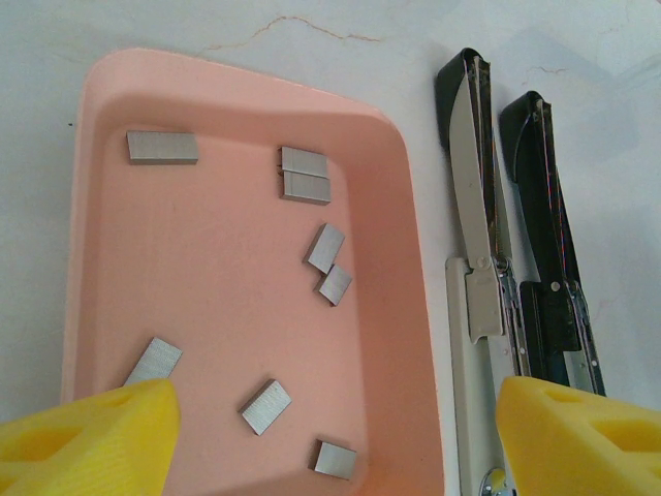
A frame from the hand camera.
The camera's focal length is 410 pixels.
How far should the jaws open to grab the silver bar at (150, 149)?
13 millimeters
depth of the silver bar at (150, 149)
165 millimeters
how long the silver bar at (150, 149) is?
27 millimeters
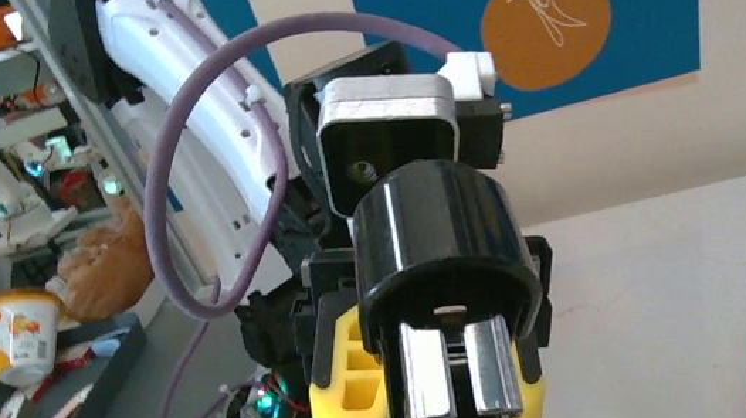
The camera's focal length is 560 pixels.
depth of the silver bar at (487, 337)
108 millimeters
